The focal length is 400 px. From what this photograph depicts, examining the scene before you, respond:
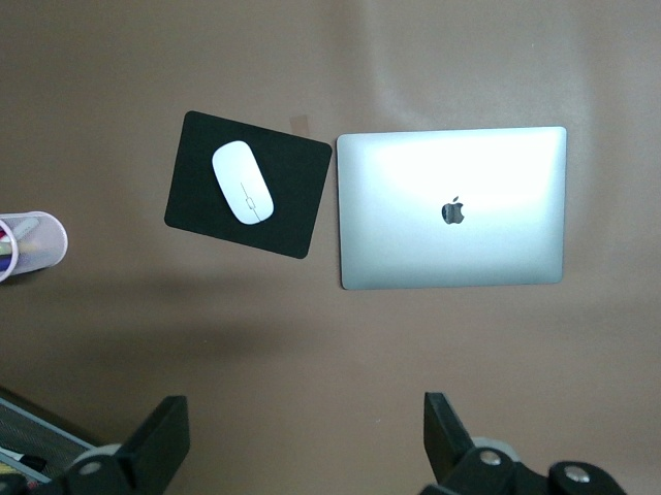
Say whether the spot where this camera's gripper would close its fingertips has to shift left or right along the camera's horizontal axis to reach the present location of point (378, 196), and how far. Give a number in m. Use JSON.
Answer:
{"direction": "right", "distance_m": 0.071}

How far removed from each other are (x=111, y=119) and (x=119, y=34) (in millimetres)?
111

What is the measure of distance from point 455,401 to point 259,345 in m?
0.296

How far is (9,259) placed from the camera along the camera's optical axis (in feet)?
1.594

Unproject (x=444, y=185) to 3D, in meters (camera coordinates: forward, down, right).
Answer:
(0.536, -0.090, 0.149)

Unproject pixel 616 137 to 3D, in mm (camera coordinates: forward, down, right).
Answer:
(526, -152, 375)

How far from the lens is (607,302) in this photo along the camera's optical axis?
1.818ft

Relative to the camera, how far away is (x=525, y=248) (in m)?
0.544

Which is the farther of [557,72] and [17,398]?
[17,398]

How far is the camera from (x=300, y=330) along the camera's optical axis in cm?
57.2

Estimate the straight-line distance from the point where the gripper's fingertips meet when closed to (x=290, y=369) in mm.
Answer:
432

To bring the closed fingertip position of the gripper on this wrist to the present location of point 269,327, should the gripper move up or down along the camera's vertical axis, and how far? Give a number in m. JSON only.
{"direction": "down", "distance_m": 0.046}

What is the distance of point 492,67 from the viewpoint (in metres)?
0.520

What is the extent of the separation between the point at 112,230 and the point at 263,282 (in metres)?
0.227

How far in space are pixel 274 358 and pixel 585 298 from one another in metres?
0.447

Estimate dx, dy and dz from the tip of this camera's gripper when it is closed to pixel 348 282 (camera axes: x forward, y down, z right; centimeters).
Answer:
(39.3, -2.0, 3.1)

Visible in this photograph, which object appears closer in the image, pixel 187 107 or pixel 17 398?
pixel 187 107

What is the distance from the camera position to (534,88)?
1.711 feet

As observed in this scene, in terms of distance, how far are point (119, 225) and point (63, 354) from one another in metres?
0.215

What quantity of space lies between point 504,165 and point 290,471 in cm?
53.9

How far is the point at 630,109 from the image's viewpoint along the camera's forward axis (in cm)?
52.1

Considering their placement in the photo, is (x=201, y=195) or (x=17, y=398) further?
(x=17, y=398)

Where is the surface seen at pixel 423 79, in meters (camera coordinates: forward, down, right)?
(0.525, -0.227, 0.119)

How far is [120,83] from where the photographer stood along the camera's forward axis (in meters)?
0.536

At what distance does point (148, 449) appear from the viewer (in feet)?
0.386
